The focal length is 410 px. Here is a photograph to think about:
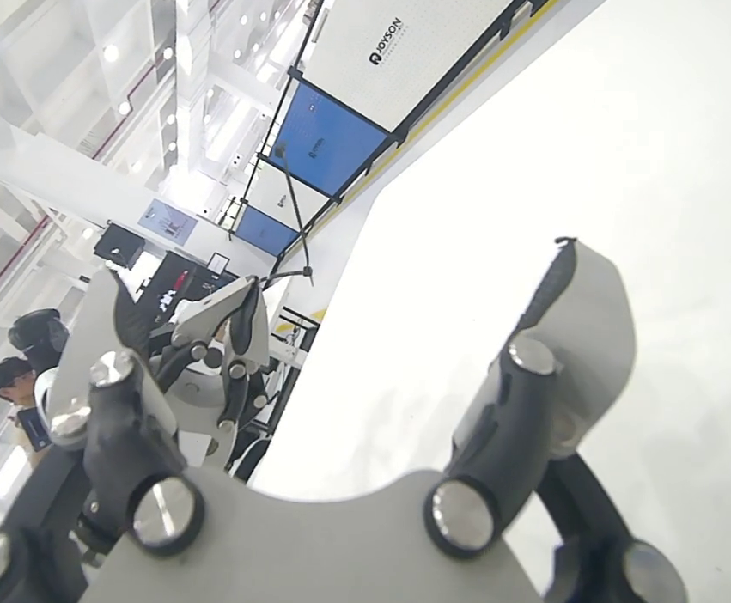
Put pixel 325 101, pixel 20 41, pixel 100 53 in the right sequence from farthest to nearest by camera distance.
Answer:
1. pixel 100 53
2. pixel 20 41
3. pixel 325 101

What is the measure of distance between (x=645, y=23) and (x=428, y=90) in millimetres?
2634

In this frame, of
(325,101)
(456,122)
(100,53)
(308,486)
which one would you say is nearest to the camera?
(308,486)

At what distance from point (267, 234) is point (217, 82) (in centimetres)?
314.4

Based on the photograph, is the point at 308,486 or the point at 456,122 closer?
the point at 308,486

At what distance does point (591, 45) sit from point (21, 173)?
243.22 inches

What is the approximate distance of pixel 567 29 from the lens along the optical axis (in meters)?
1.565

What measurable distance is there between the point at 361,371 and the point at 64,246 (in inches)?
286.95

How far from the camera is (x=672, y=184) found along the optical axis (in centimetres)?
21.4

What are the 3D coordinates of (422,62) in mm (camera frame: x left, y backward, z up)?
(-383, -2391, 1580)

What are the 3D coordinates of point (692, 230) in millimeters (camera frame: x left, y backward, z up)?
(-154, -196, 36)

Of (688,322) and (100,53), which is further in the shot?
(100,53)

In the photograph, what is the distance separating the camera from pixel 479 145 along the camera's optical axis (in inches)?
16.95

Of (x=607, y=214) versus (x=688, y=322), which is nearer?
(x=688, y=322)

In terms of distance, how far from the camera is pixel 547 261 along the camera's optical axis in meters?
0.269

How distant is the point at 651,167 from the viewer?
0.228m

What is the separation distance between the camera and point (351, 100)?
2813mm

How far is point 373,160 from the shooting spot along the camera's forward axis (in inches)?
131.08

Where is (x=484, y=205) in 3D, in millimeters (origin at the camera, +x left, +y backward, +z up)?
(-112, -366, 93)

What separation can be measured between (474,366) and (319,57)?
2921 millimetres

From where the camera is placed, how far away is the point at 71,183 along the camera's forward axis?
4.496 metres

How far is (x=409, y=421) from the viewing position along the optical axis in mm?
327

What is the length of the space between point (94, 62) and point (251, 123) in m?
2.662
